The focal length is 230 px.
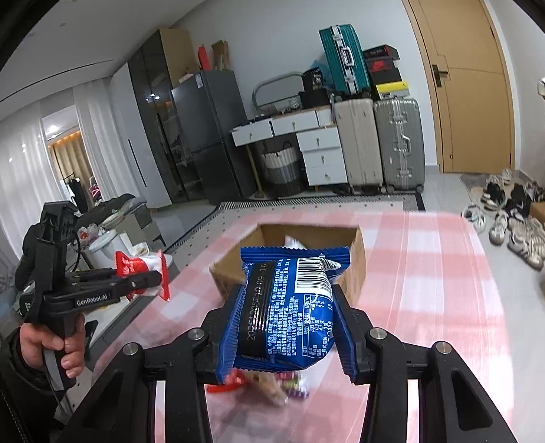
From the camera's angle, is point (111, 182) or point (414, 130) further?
point (111, 182)

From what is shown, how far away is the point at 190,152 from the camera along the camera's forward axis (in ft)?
9.453

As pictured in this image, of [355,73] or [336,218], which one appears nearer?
[336,218]

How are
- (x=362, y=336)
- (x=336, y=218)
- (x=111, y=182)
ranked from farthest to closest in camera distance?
(x=111, y=182) → (x=336, y=218) → (x=362, y=336)

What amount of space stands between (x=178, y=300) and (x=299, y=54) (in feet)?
8.774

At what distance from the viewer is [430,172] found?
81.35 inches

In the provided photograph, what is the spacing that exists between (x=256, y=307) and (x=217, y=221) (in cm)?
255.8

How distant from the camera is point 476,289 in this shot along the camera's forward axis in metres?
0.268

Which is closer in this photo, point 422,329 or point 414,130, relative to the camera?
point 422,329

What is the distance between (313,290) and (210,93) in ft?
8.950

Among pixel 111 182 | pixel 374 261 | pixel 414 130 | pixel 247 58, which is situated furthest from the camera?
pixel 111 182

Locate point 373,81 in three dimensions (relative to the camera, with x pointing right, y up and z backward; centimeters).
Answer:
(89.1, 130.1, -164.5)

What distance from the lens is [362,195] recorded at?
206.0 centimetres

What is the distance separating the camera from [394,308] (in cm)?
32.1

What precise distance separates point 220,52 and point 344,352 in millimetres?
3344

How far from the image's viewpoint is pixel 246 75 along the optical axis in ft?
8.126

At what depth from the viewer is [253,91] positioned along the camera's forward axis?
2.538m

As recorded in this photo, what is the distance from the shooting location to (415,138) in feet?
5.143

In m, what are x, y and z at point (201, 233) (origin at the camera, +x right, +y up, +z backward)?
(-0.767, -0.118, -2.385)

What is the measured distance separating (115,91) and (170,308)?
14.463 feet

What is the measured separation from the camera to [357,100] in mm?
1674

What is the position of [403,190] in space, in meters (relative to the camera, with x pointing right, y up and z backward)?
(1.224, 0.304, -1.875)

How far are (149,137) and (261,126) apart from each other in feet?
7.157
